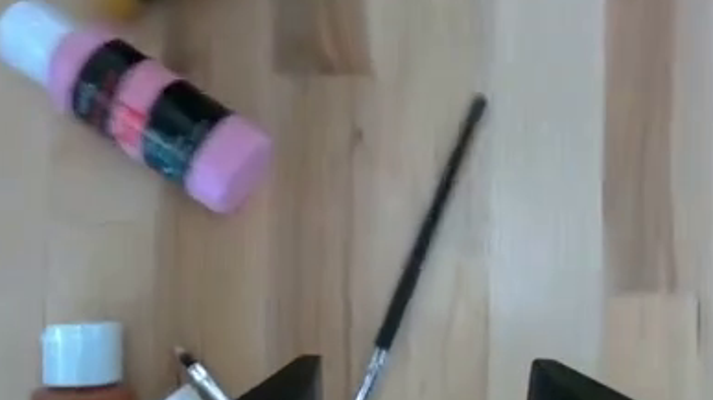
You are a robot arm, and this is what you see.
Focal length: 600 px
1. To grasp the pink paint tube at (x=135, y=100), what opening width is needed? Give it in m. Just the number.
0.031
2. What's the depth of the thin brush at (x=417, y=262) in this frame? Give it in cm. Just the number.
23.3
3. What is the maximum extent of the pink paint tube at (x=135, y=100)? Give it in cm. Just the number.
10.5
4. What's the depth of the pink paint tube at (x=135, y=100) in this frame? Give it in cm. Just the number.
20.3
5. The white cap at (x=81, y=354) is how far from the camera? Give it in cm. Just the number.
20.7
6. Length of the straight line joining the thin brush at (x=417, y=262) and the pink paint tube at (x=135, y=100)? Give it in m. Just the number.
0.116
